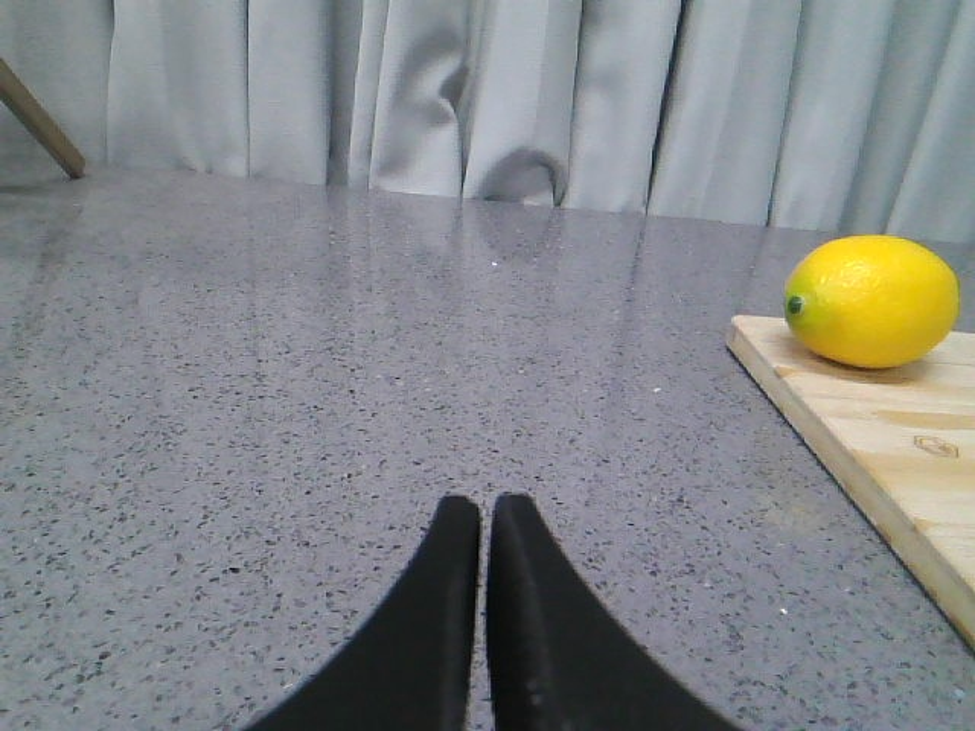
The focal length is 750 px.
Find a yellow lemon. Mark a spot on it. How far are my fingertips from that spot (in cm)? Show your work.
Where the fingertips would meet: pixel (486, 548), depth ≈ 11.6 cm
Yellow lemon: pixel (872, 302), depth ≈ 34.7 cm
Ahead = object depth - fingertip depth = 34.7 - 11.6 = 23.1 cm
Right of the fingertips ≈ 17.6 cm
Down from the fingertips ≈ -4.8 cm
Distance = √(ahead² + right² + down²) = √(23.1² + 17.6² + (-4.8)²) = 29.4 cm
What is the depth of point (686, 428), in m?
0.336
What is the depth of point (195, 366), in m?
0.347
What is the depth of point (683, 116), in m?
0.701
